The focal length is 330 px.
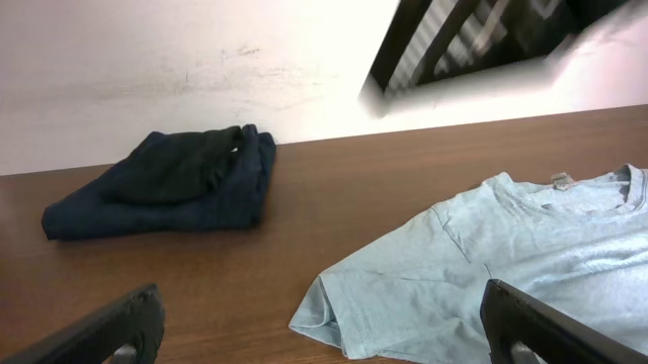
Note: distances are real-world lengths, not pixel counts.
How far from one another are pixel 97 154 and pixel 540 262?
2.309 ft

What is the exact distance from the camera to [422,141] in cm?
59.3

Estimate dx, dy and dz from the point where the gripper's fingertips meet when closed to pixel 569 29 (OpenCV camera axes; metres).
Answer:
(0.105, -0.099, 0.043)

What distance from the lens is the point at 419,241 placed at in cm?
36.3

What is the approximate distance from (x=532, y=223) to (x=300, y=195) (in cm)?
28.8

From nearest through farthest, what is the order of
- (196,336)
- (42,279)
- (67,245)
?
(196,336) < (42,279) < (67,245)

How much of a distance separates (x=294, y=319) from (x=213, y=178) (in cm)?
20.6

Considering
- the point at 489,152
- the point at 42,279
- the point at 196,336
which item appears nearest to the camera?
the point at 196,336

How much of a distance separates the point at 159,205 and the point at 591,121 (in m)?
0.751

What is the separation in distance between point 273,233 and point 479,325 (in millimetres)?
235

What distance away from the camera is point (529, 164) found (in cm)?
49.4

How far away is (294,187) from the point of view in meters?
0.483

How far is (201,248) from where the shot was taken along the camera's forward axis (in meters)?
0.380

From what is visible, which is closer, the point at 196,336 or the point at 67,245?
the point at 196,336

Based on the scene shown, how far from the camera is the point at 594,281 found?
29.9cm

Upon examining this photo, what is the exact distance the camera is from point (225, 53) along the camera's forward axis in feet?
1.780

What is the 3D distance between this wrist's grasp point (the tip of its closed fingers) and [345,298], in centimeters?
22.0

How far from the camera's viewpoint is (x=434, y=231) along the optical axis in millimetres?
373

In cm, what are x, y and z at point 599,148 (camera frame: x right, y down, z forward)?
(44.1, -5.6, 52.2)

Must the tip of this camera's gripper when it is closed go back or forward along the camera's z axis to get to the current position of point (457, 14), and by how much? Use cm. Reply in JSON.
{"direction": "forward", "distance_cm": 2.7}

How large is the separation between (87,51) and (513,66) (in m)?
0.625

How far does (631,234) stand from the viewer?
34.8cm

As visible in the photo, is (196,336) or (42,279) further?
(42,279)

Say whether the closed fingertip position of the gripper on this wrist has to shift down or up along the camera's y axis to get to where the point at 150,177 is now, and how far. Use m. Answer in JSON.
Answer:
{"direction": "up", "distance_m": 0.040}

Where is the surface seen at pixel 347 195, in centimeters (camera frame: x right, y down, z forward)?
(3.1, 1.8, 45.7)

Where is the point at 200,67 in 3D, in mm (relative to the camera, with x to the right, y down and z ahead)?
(-208, -194, 549)

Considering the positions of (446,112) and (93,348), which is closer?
(93,348)
